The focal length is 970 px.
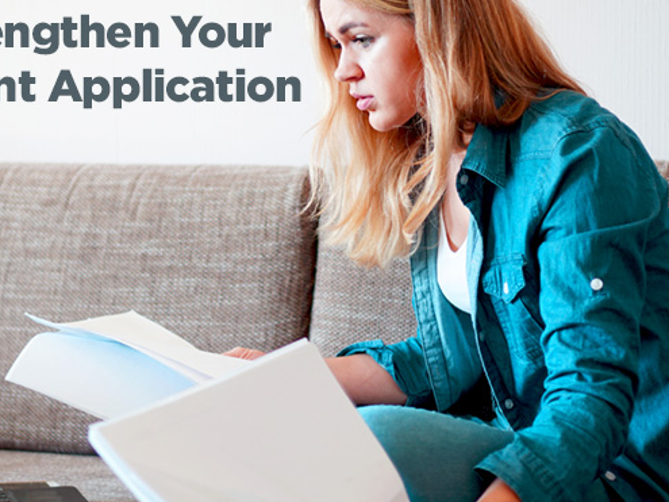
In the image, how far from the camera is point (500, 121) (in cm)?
101

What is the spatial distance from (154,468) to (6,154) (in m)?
1.43

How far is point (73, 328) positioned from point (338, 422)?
1.34ft

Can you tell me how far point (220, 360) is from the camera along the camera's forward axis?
3.02 ft

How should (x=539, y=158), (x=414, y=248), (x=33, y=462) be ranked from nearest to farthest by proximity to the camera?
1. (x=539, y=158)
2. (x=414, y=248)
3. (x=33, y=462)

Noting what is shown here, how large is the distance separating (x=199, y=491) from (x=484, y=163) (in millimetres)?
505

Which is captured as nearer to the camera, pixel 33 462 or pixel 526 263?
pixel 526 263

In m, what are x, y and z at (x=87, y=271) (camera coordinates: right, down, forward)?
(-0.40, 0.03, 1.54)

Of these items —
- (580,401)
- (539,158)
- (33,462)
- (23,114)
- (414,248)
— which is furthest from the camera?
(23,114)

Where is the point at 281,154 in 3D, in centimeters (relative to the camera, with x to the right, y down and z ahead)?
(-10, -17, 175)

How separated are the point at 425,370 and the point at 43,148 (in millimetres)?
1007

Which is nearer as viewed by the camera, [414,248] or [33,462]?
[414,248]

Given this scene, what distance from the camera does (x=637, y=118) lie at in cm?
156

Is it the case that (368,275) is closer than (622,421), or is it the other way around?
(622,421)

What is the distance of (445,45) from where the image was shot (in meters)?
1.03

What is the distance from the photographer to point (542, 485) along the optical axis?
0.77 m

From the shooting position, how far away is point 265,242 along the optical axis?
1.49 metres

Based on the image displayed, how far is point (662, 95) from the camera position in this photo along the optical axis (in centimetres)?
154

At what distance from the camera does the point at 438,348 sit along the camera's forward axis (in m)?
1.19

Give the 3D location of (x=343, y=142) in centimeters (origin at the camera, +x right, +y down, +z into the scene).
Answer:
(1, -15, 131)

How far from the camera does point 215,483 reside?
0.63 meters

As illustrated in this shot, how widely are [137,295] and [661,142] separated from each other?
869 millimetres

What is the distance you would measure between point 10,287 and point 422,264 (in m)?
0.75
